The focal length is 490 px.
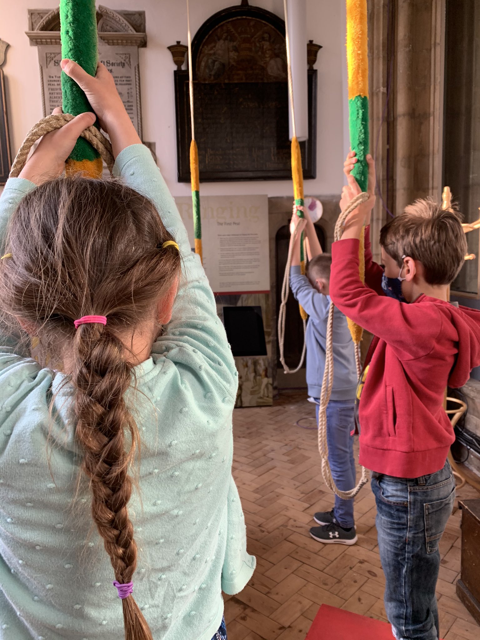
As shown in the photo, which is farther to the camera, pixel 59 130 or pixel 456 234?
pixel 456 234

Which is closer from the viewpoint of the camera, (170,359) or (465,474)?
(170,359)

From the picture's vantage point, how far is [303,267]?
2217mm

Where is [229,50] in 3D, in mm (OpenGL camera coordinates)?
(-96, 2482, -4547)

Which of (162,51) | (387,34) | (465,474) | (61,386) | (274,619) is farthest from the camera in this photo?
(162,51)

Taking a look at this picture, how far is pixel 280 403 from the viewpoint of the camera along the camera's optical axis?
465cm

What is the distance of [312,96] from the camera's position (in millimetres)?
4613

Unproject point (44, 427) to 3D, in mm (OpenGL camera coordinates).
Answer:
(-214, -117, -539)

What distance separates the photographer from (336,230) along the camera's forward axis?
3.94 ft

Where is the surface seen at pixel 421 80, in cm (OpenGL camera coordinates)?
(134, 177, -365)

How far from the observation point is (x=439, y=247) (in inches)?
49.3

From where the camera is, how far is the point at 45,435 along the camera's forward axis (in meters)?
0.54

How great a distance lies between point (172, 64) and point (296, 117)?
1959mm

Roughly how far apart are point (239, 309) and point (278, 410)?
39.4 inches

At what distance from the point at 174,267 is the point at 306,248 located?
6.21ft

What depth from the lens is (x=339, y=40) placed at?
4617 mm

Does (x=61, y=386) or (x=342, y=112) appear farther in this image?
(x=342, y=112)

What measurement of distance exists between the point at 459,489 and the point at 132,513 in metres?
2.63

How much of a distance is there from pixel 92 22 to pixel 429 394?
1070mm

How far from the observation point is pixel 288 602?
1905 millimetres

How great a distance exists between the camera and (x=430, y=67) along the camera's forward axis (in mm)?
3600

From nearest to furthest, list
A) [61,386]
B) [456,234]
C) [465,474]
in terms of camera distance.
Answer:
[61,386] < [456,234] < [465,474]

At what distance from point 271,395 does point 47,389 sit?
409 centimetres
